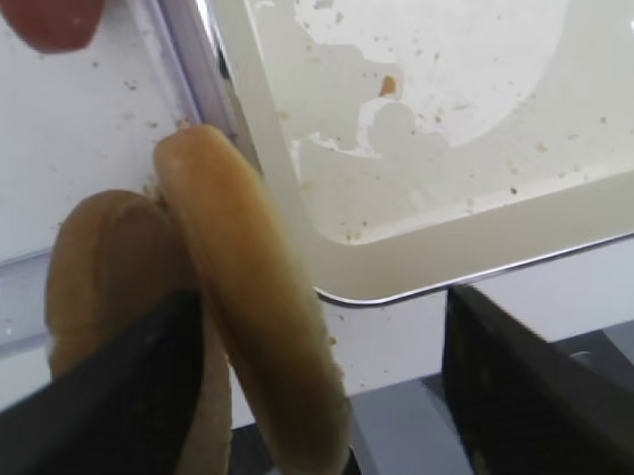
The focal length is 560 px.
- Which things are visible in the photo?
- The photo shows two smooth brown bread-like pieces, a pale tray with crumbs, part of a rounded red object, a white surface and blurred dark gripper fingers.
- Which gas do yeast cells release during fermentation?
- Carbon dioxide.
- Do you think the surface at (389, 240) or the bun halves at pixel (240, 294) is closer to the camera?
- It looks like the bun halves at pixel (240, 294) is nearer.
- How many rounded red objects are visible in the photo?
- One rounded red object is visible, partly cut off by the edge of the photo.
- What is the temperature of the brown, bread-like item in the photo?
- The temperature of the item cannot be determined from the photo.
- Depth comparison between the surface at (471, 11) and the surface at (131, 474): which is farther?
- The surface at (471, 11) is farther.
